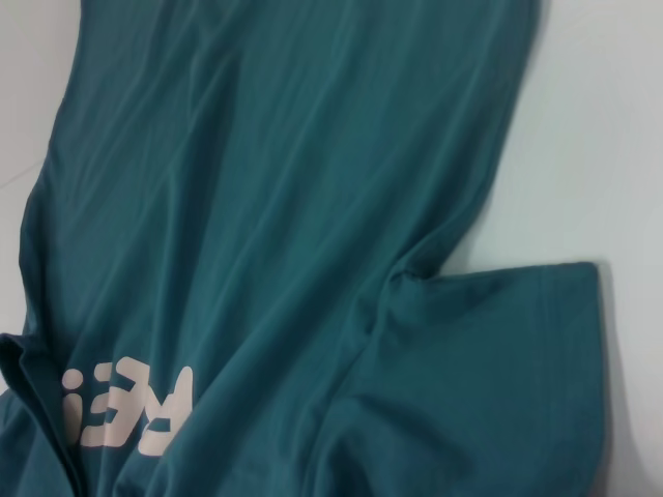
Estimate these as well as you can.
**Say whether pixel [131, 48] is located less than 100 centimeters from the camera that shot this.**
yes

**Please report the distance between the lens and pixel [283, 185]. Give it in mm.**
about 354 millimeters

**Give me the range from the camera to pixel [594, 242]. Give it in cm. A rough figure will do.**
about 23 centimeters

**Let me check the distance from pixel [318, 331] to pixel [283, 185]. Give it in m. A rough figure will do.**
about 0.10 meters

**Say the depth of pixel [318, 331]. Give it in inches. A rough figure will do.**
about 12 inches

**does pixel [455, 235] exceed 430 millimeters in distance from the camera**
no

